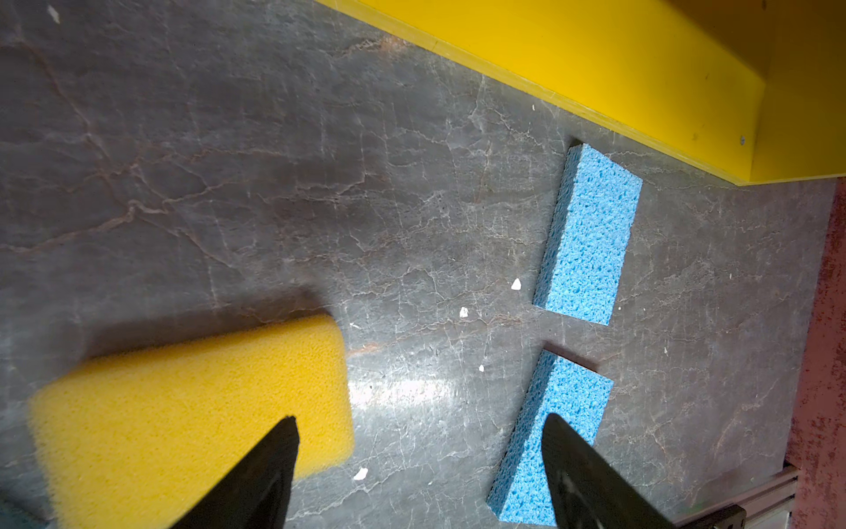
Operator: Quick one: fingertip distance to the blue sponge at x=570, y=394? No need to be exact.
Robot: 8 in.
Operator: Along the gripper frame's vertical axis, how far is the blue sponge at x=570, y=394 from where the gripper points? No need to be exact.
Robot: 4 in down.
